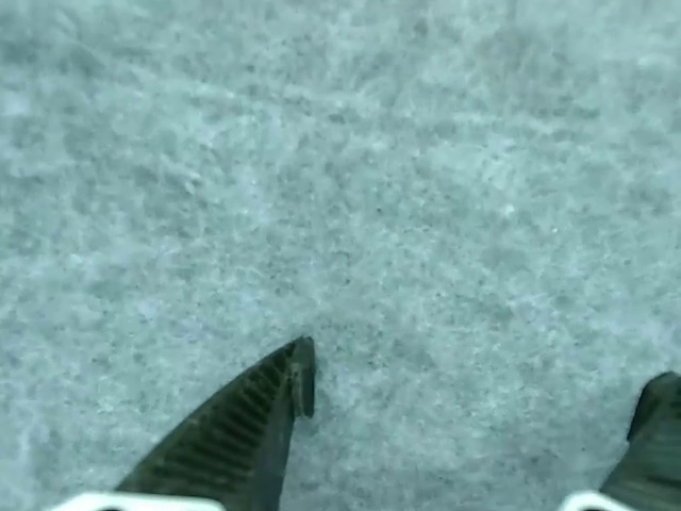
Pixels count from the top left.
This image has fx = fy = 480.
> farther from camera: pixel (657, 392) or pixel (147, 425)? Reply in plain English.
Pixel (147, 425) is farther.
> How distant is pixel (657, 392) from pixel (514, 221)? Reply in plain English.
It comes to 46 mm.
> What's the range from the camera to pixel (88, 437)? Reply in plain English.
The depth is 124 mm.
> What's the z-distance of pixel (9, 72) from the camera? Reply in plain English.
I'd say 108 mm.
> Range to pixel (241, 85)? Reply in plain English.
It's about 109 mm away.
